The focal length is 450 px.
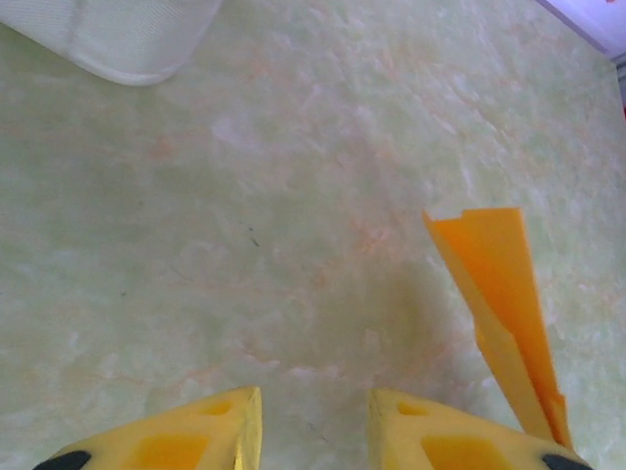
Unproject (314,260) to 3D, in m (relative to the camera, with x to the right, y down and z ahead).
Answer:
(0.001, 0.016, 0.285)

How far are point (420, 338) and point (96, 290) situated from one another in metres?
0.220

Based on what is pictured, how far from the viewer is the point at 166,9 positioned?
184 mm

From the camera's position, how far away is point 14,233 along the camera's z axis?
0.640 ft

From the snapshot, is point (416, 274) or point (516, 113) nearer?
point (416, 274)

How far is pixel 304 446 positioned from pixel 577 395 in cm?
31.9

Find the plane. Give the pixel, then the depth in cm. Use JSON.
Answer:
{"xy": [502, 299], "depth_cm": 24.5}

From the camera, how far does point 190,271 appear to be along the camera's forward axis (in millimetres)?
237

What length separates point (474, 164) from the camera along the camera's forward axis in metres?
0.412

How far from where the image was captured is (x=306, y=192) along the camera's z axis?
29.3 cm

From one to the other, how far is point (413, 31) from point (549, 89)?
23.6 cm

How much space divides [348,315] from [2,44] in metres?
0.236

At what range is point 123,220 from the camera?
0.223 meters

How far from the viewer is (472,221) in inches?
10.16

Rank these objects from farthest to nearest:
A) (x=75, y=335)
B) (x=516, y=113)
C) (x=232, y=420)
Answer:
(x=516, y=113)
(x=75, y=335)
(x=232, y=420)

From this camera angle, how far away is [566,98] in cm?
56.2

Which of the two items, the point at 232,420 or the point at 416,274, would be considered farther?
the point at 416,274

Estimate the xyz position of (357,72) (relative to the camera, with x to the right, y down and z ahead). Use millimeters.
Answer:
(35, -126, 347)
